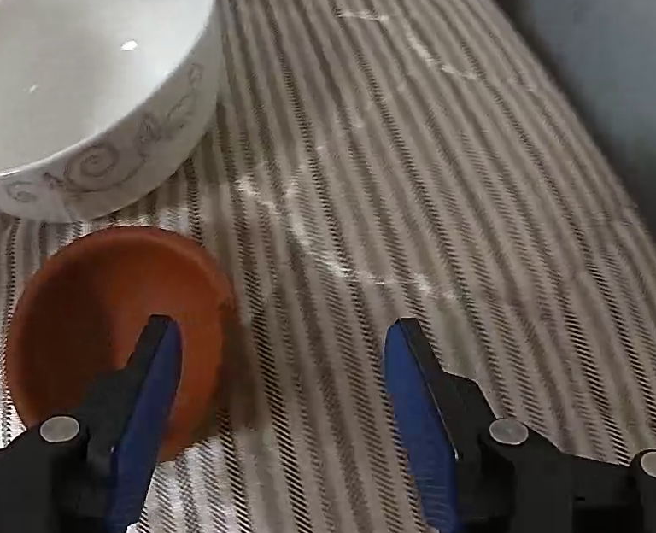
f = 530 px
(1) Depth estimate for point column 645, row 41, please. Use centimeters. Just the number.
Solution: 27.2
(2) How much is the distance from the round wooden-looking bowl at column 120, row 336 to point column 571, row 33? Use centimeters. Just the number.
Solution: 38.2
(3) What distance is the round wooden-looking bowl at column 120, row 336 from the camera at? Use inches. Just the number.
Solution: 6.0
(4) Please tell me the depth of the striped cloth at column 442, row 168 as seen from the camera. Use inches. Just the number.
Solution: 7.4
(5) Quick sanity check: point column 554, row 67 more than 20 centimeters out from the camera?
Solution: yes
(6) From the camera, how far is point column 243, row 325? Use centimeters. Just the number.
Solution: 16.8
